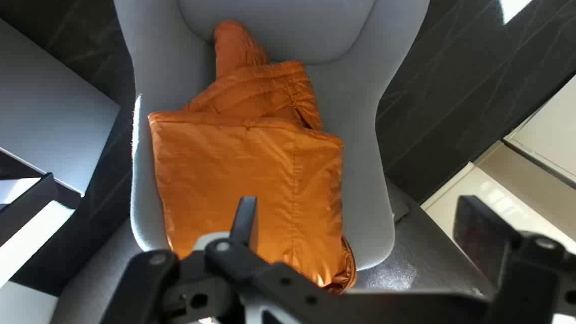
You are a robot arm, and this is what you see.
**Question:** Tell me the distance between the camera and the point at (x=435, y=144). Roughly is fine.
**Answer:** Around 172 cm.

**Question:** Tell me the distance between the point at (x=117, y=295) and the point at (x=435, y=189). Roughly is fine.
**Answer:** Best guess: 197 cm.

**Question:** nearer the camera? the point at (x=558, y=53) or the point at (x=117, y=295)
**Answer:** The point at (x=117, y=295) is closest.

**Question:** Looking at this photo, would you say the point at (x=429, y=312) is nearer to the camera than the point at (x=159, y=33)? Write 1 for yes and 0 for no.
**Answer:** 1

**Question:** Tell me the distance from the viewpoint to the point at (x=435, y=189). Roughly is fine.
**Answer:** Roughly 189 cm from the viewpoint.

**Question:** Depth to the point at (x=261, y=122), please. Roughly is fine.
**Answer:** Around 61 cm.

